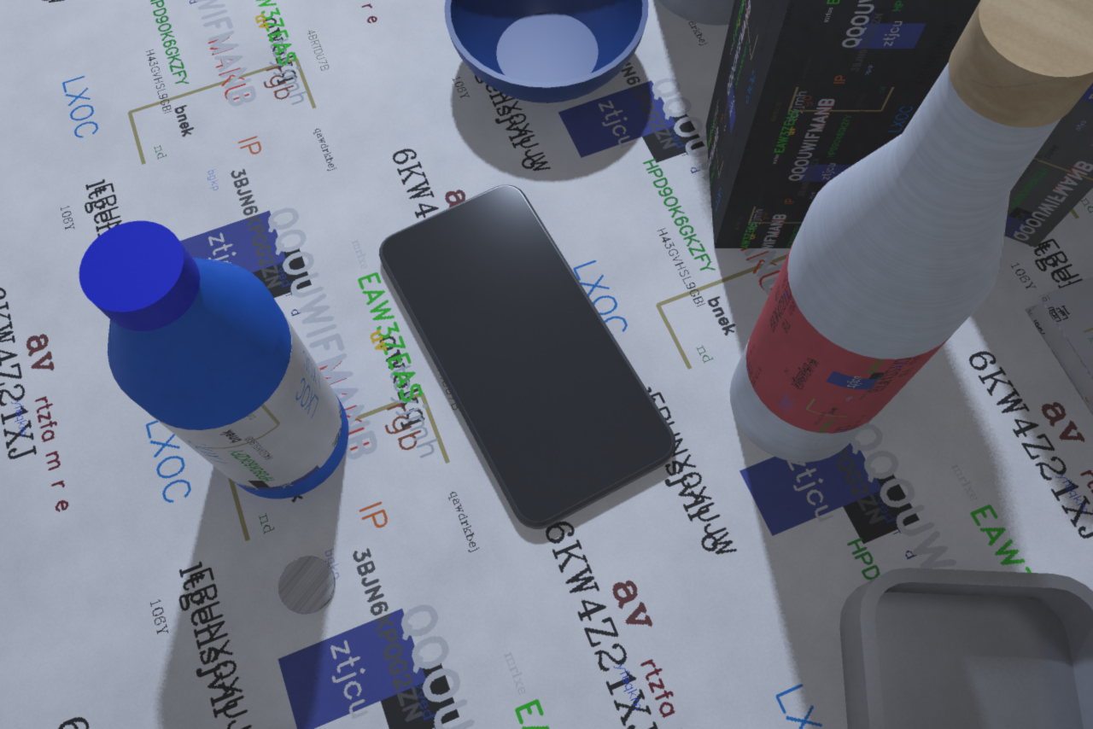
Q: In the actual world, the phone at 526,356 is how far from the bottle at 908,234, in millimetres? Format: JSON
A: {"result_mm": 198}
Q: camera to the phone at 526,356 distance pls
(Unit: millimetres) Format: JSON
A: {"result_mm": 411}
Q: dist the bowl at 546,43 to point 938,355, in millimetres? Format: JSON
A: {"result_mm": 255}
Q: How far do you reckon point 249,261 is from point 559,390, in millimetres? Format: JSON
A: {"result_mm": 167}
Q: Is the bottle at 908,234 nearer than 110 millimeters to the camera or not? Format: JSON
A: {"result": false}
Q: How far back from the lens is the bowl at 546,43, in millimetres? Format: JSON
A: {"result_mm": 486}
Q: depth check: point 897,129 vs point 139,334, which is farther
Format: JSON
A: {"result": "point 897,129"}
